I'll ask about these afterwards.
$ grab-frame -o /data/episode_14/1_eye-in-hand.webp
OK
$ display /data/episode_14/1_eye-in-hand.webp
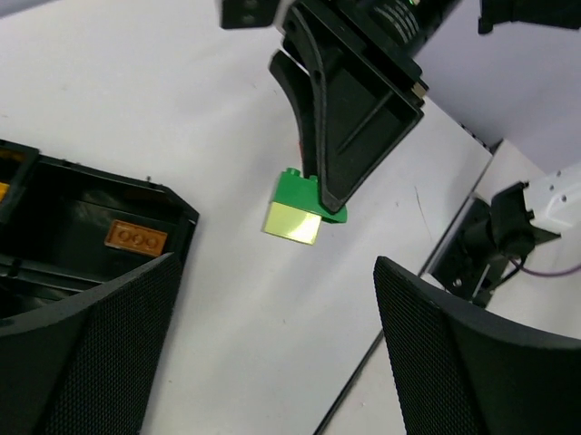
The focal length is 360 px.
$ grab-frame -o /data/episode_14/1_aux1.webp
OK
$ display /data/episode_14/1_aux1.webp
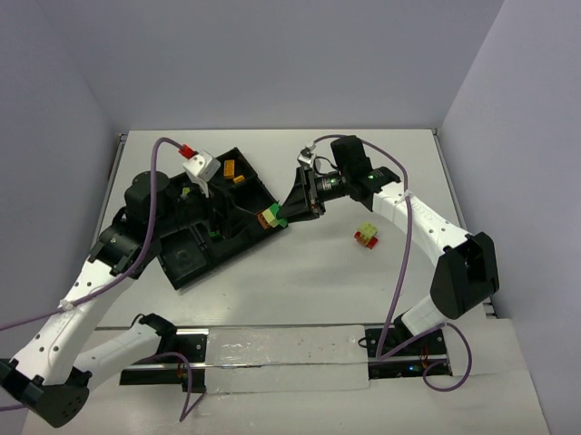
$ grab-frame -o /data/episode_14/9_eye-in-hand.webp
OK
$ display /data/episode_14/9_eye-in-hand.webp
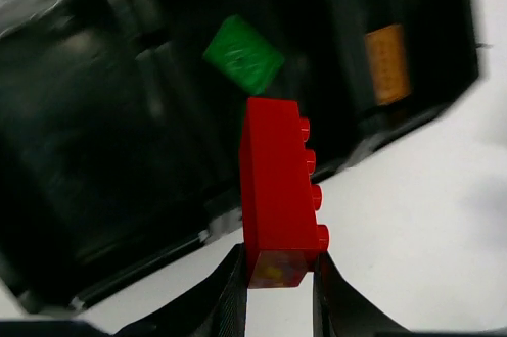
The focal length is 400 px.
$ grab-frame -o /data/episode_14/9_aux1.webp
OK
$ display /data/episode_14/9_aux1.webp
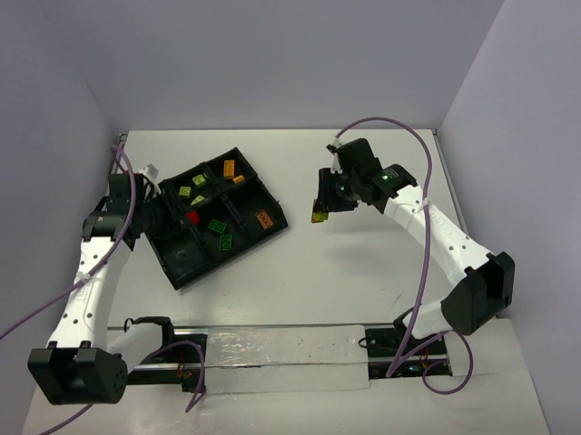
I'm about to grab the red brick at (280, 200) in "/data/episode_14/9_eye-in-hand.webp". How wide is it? 1.1 in
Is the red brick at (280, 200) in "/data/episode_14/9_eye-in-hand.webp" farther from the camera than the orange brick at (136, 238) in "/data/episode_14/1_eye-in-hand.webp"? No
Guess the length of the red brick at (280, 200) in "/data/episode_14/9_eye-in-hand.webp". 2.7 in
